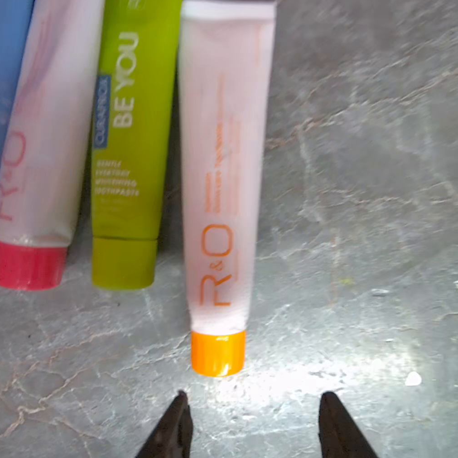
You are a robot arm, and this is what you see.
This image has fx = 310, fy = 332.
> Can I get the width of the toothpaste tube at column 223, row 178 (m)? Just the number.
0.04
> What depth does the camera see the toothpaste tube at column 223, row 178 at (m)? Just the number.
0.15
